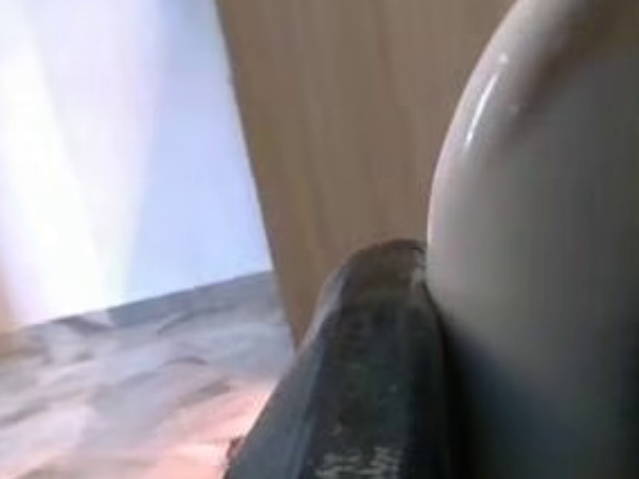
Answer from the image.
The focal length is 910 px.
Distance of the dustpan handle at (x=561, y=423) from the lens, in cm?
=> 7.3 cm
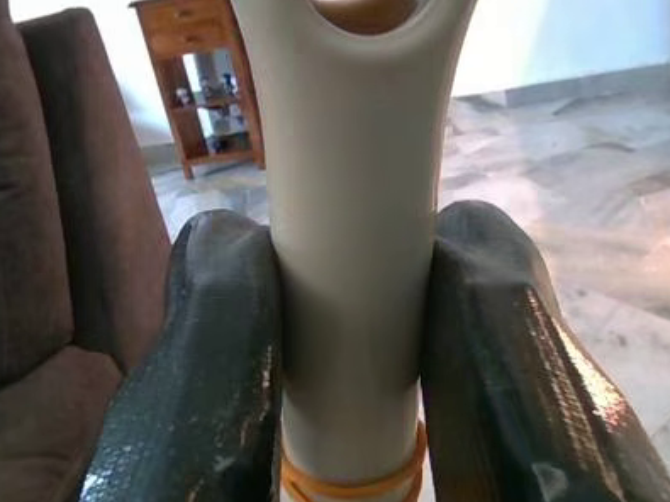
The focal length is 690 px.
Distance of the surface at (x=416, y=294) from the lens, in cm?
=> 8.4 cm
